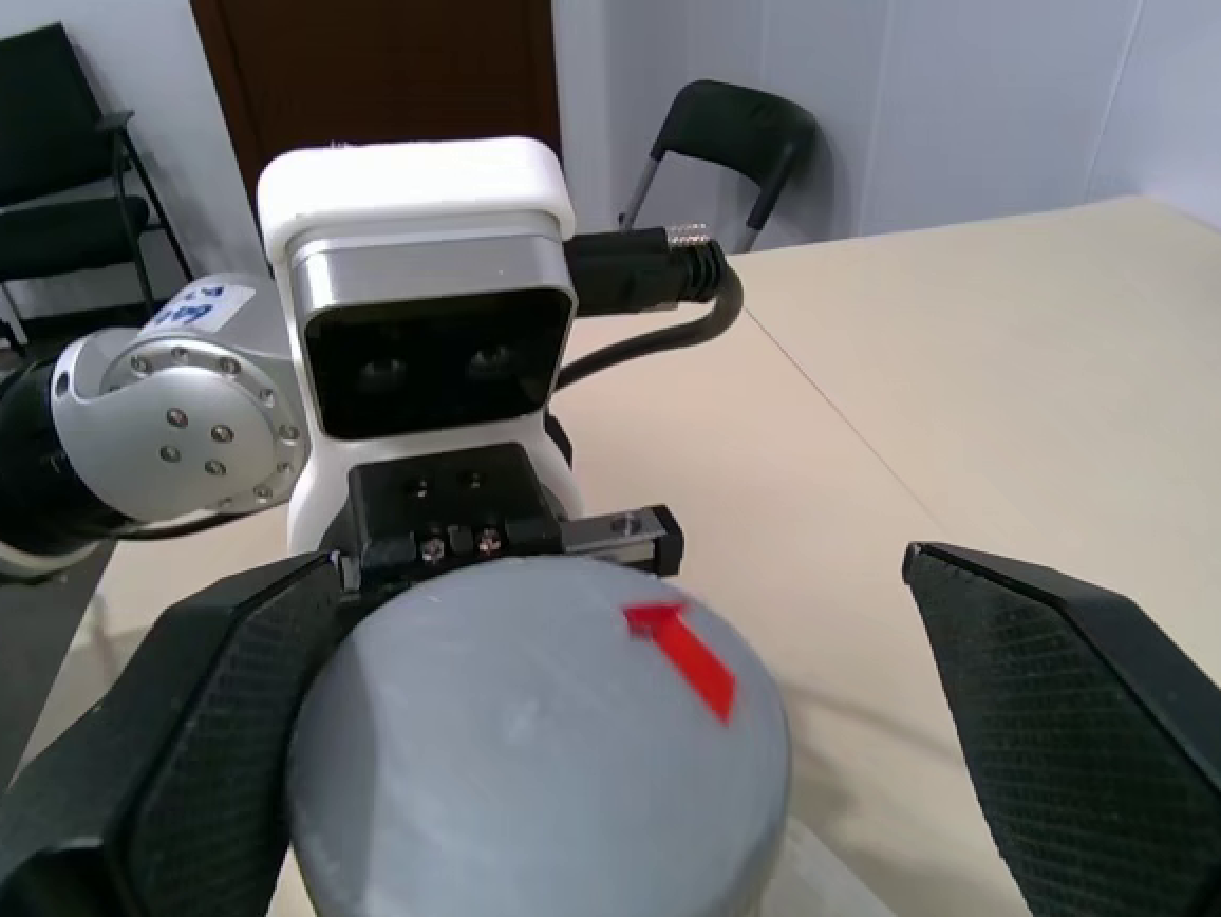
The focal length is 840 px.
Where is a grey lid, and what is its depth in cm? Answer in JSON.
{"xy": [527, 812], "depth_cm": 7.0}
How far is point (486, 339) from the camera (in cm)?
13.5
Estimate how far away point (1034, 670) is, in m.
0.076
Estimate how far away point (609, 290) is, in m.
0.173
